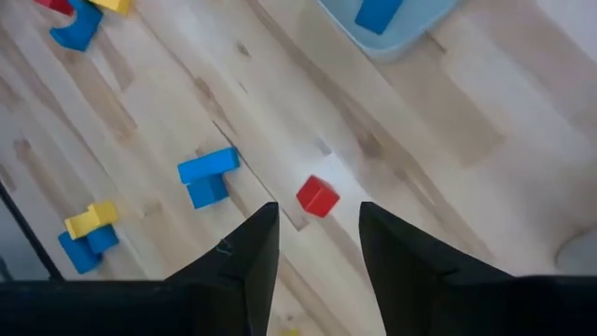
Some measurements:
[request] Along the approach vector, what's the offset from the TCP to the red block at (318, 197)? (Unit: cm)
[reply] 19.7 cm along the approach axis.
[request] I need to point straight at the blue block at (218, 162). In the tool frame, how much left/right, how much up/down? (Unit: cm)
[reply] It's 10.2 cm to the left and 6.2 cm down.
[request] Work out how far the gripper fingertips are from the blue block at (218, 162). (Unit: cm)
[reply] I'd put it at 26.0 cm.
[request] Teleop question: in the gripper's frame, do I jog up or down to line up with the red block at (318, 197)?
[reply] In gripper coordinates, pointing straight at the red block at (318, 197) requires the gripper to move down.
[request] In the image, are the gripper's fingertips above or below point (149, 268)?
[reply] In the image, the gripper's fingertips are above point (149, 268).
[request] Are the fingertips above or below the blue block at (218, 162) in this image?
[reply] The fingertips appear below the blue block at (218, 162) in the image.
